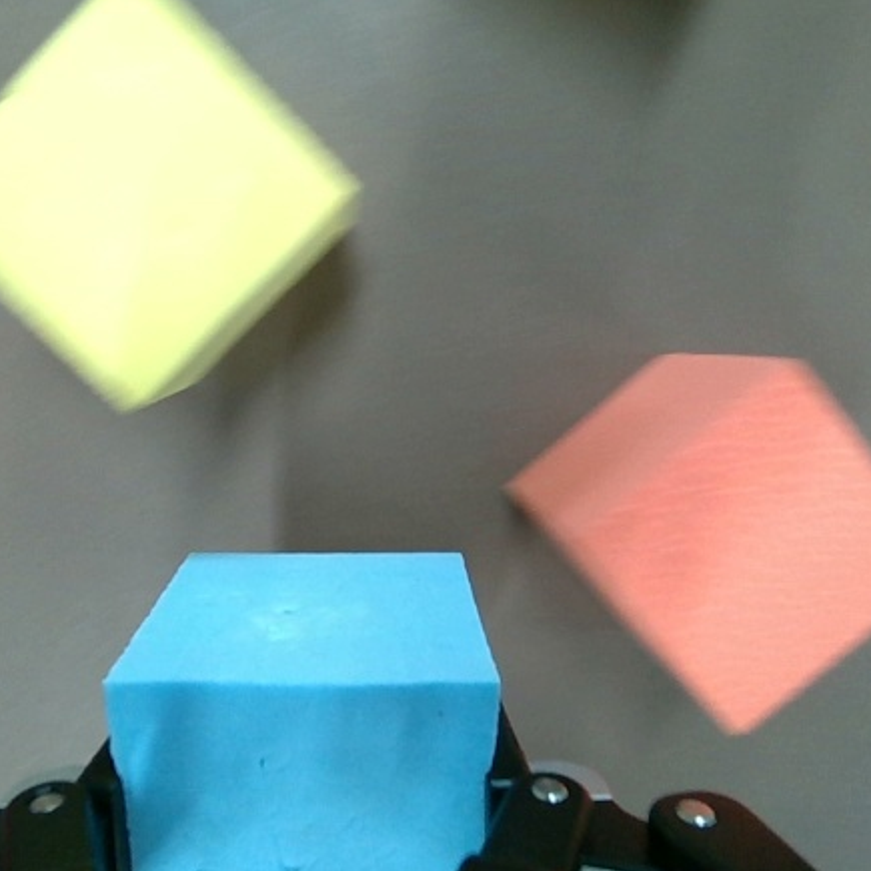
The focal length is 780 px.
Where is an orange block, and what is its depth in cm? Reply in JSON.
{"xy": [731, 511], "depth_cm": 16.9}
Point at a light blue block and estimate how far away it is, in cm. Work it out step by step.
Position in the image: (305, 699)
Endpoints: (111, 731), (495, 731)
Apparent size = 495 - 111 = 384 px
True size ≈ 5.9 cm
Distance from the camera = focal length * true size / apparent size = 780 * 5.9 / 384 = 12.0 cm
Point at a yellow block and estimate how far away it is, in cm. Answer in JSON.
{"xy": [139, 195], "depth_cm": 15.3}
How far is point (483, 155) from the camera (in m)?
0.21
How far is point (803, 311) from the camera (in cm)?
21.8
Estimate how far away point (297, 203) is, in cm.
15.4
